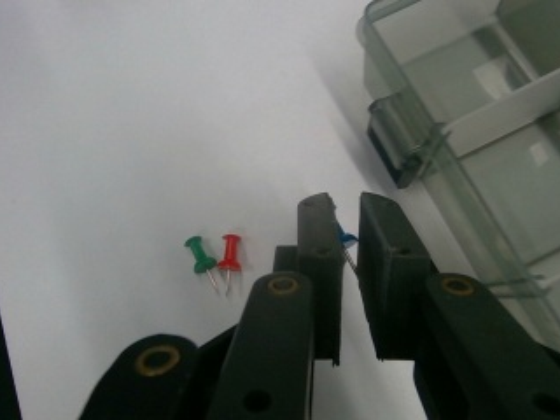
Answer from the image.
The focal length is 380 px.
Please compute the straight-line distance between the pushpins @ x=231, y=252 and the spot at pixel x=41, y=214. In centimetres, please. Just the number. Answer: 9
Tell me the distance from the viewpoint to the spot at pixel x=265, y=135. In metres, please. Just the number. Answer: 0.16
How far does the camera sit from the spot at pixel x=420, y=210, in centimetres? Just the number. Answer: 14
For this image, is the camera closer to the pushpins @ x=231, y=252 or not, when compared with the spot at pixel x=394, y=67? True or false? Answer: false
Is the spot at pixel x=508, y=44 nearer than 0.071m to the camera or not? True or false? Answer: false
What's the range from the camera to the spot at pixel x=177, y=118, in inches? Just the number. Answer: 7
